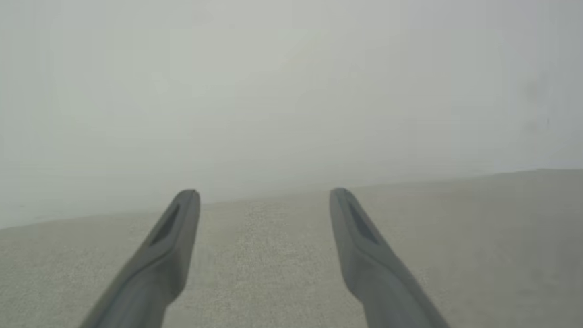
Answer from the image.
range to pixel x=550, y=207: 44.5 cm.
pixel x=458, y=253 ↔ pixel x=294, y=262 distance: 17.2 cm.
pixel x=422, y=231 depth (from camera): 38.7 cm.
